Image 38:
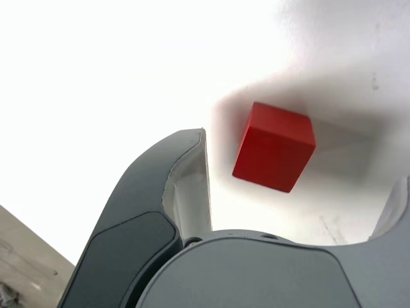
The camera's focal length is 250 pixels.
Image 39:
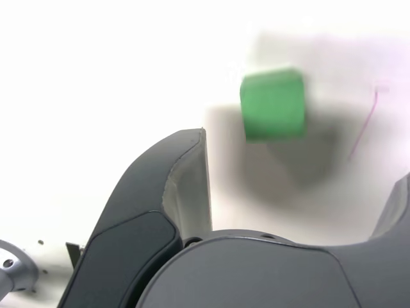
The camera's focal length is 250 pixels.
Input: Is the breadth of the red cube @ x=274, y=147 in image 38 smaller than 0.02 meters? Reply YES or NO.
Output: NO
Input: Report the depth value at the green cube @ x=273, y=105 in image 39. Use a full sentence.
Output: The green cube @ x=273, y=105 in image 39 appears at a camera distance of 0.163 meters.
